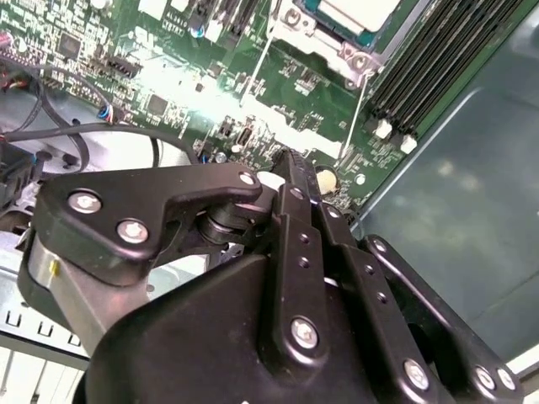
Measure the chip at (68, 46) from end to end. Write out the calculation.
Physical span ≈ 1.2 cm
Edges: (59, 43), (79, 50)
Span in pixels = √((79 − 59)² + (50 − 43)²) = 21 px
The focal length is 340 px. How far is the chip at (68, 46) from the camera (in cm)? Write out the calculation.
Depth = focal length × physical span / span in pixels = 340 × 1.2 / 21 = 19.4 cm
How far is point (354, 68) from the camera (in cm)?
19.9
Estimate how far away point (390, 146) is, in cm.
23.1
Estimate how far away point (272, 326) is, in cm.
6.5
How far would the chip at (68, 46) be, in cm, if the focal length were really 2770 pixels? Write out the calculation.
Depth = focal length × physical span / span in pixels = 2770 × 1.2 / 21 = 158.3 cm
